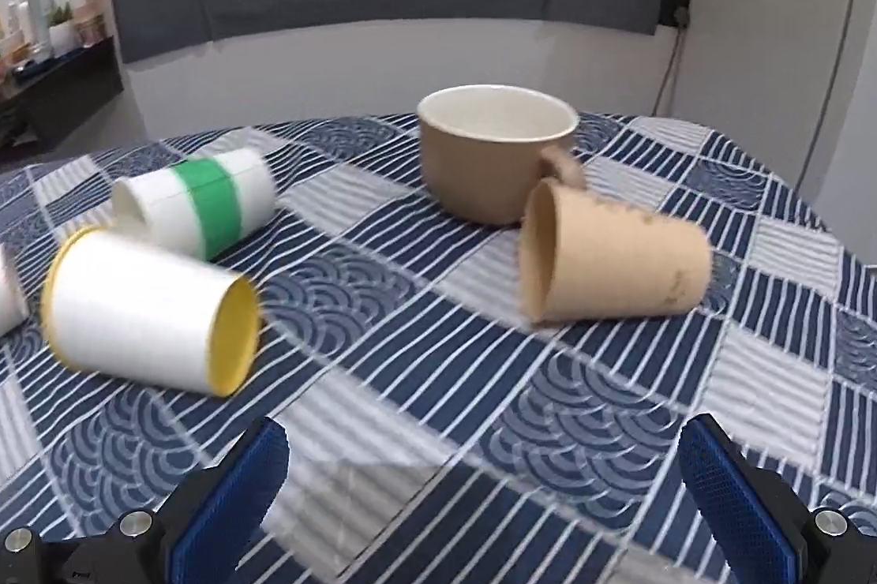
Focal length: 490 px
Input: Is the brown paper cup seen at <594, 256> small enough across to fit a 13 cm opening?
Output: yes
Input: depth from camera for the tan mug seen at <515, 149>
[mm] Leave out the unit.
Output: 261
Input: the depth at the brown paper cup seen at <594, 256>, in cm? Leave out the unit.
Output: 21.0
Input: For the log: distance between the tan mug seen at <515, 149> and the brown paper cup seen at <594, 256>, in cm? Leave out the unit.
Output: 8.6
